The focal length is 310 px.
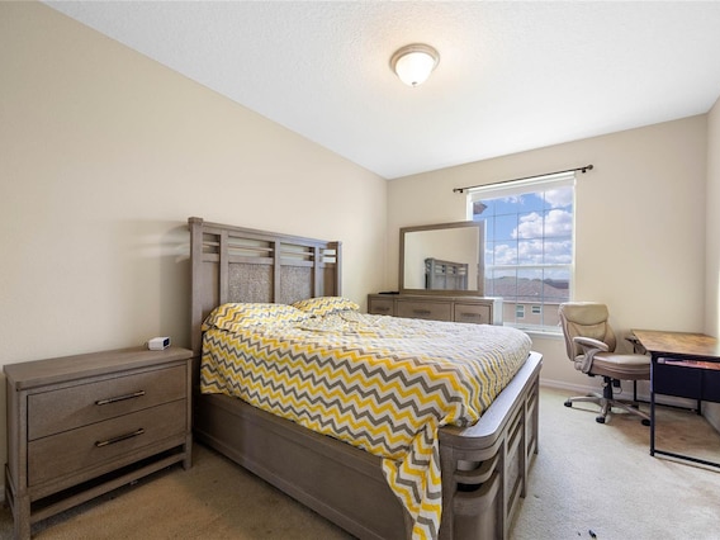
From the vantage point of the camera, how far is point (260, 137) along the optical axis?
2.99 meters

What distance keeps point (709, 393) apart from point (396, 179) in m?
3.97

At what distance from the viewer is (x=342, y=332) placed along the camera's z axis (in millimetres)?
2102

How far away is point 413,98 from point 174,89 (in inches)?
75.8

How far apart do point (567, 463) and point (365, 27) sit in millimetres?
3130

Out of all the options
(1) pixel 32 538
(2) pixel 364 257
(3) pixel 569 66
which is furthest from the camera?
(2) pixel 364 257

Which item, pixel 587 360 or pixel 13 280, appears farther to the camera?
pixel 587 360

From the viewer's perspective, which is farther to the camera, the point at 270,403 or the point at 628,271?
the point at 628,271

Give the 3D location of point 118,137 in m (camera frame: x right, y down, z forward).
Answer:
(-1.63, -0.89, 2.09)

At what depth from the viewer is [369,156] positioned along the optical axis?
3996mm

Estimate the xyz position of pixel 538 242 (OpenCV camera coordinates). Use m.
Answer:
(2.19, -0.33, 3.78)

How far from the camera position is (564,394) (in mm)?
3350

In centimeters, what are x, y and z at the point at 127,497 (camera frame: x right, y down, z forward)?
(-129, 126, 171)

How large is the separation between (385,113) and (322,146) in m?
1.02

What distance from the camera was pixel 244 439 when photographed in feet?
6.31

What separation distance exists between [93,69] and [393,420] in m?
2.75

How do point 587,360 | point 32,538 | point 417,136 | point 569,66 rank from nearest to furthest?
point 32,538 < point 569,66 < point 587,360 < point 417,136

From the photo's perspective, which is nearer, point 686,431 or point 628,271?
point 686,431

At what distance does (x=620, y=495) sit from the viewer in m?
1.77

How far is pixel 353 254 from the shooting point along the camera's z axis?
418cm

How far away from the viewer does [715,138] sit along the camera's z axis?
2.71 metres

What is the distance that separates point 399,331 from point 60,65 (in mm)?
2705

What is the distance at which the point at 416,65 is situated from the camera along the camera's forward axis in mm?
2090
